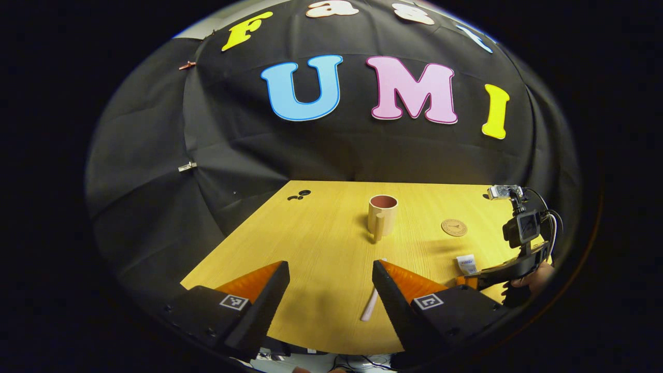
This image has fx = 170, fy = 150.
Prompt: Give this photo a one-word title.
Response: Workspace

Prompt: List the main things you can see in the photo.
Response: A wooden table with a cup, a round coaster-like disc and a thin pale object, two gripper fingers, a second device at the right, and colourful letters on a black cloth.

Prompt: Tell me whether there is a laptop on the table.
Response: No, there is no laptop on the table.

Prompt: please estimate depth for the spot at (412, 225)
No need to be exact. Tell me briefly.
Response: 0.45 meters or so.

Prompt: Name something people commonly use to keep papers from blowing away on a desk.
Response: A paperweight

